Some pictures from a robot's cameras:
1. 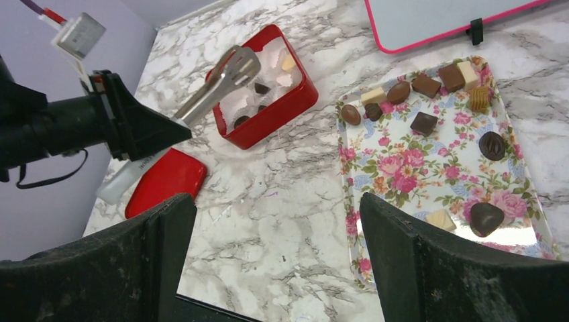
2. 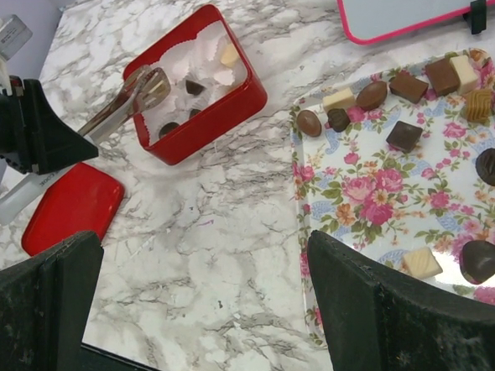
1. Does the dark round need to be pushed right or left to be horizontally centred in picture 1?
left
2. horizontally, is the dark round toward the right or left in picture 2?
right
